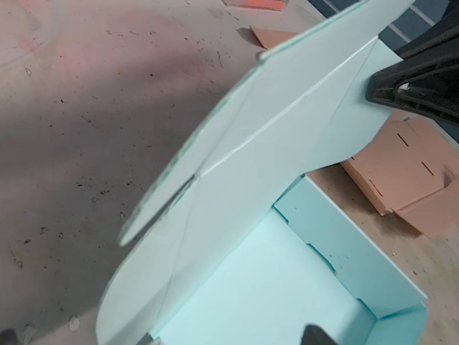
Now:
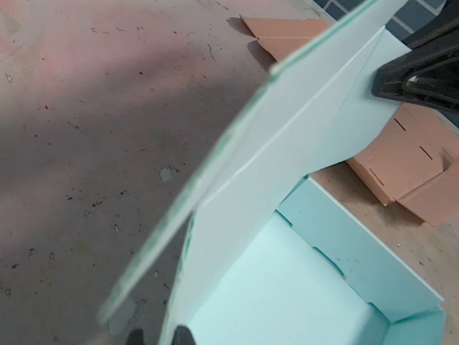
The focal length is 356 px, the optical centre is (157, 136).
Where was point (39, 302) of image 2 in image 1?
[48, 276]
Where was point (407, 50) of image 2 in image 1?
[399, 59]
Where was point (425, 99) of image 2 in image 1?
[416, 106]
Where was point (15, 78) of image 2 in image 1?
[34, 72]
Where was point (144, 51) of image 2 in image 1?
[156, 55]
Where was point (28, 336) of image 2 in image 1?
[37, 304]
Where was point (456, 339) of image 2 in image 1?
out of view
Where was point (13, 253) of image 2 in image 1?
[26, 229]
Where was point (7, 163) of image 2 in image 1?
[24, 149]
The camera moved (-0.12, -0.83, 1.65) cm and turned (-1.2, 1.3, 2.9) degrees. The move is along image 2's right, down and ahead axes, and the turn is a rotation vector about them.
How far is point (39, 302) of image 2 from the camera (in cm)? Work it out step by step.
In image 1: (48, 276)
Lens distortion: small, but non-square pixels can throw off triangulation
Depth by eye ≈ 18.7 cm
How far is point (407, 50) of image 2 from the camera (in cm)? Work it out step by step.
In image 1: (399, 59)
Lens distortion: small, but non-square pixels can throw off triangulation
Depth by eye ≈ 17.6 cm
